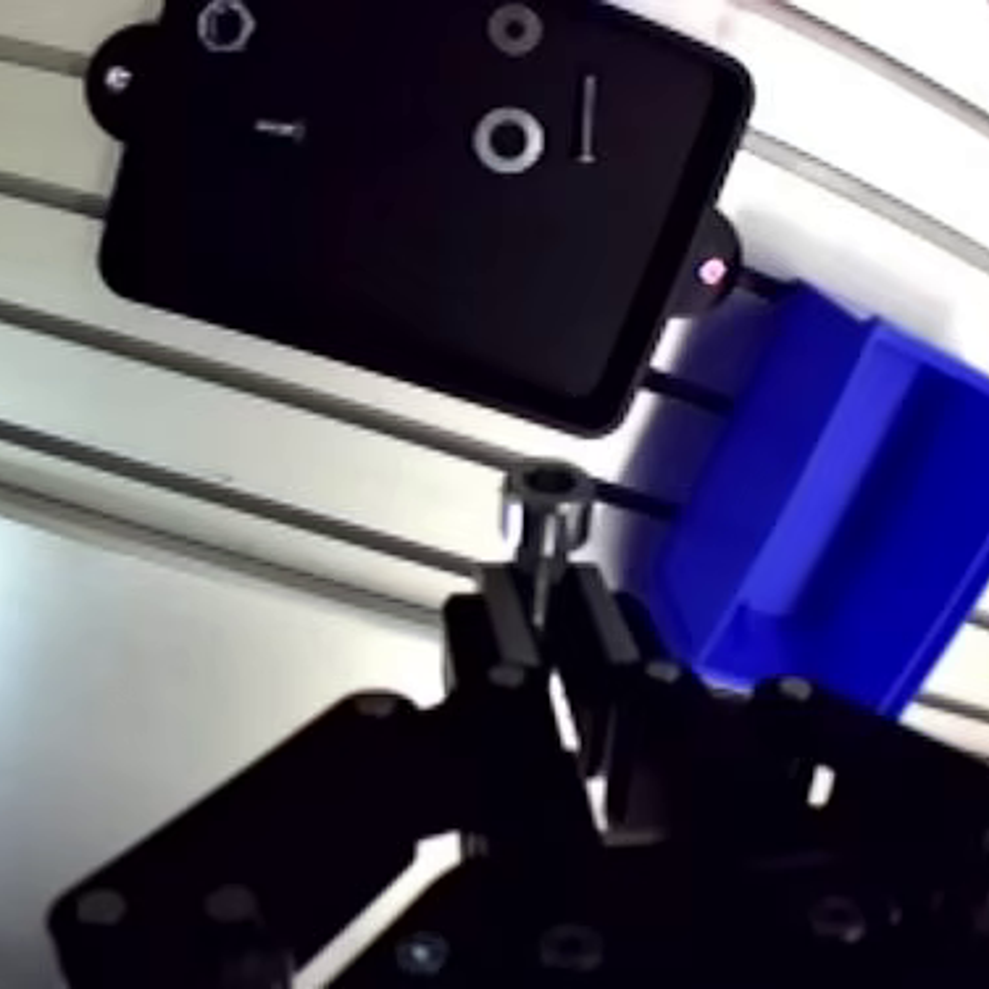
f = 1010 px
Prompt: Would the washer make it through a 0.013 m-wide passage?
Response: Nope

Prompt: Which is closer to the camera if you compare the washer and the bolt? Use a full sentence.
Response: The nearer to the camera, of the washer and the bolt, is the bolt.

Prompt: What's the as-the-crow-flies distance from the bolt near (545,501) to the washer near (508,138)? Use a full sentence.
Response: The vector from the bolt to the washer has a length of 0.212 m.

